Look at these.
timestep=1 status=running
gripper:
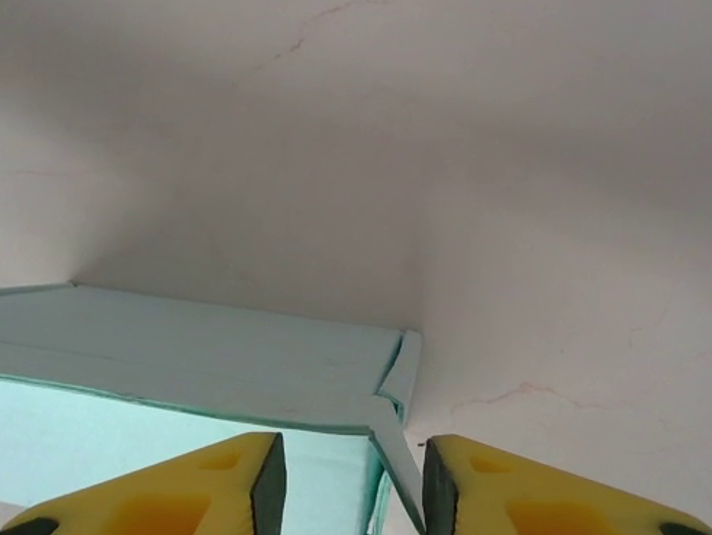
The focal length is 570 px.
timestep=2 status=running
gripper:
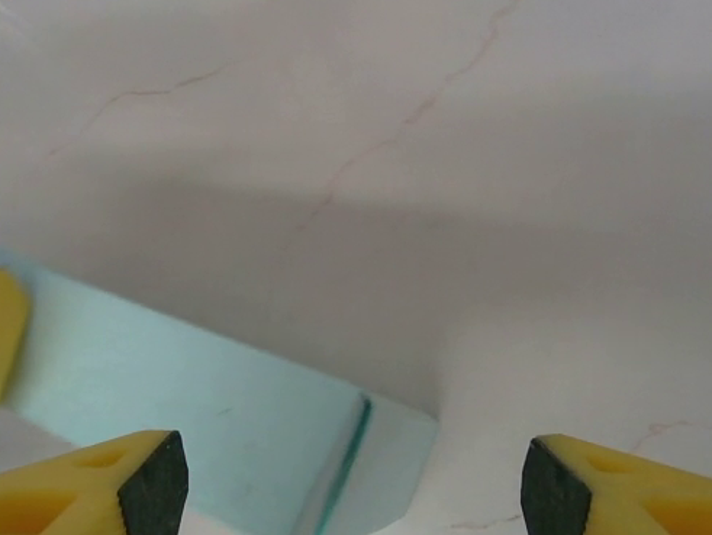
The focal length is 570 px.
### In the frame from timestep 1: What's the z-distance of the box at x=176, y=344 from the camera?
That's 17cm.

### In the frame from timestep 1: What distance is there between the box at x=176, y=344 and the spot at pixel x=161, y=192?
Looks like 10cm.

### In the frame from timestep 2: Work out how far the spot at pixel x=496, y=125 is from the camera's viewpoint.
The spot at pixel x=496, y=125 sits about 25cm away.

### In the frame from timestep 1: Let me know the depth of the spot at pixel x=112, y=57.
Somewhere near 24cm.

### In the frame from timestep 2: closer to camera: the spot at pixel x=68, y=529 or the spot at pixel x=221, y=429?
The spot at pixel x=68, y=529 is closer to the camera.

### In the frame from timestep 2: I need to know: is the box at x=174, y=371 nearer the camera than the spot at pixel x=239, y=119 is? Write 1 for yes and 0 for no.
1

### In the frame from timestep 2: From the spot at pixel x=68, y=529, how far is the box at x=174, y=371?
Approximately 9cm.

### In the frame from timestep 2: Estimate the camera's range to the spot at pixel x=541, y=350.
22cm, roughly.

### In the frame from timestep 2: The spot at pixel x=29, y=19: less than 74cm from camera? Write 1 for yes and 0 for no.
1

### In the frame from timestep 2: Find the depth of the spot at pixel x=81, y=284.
It's about 17cm away.

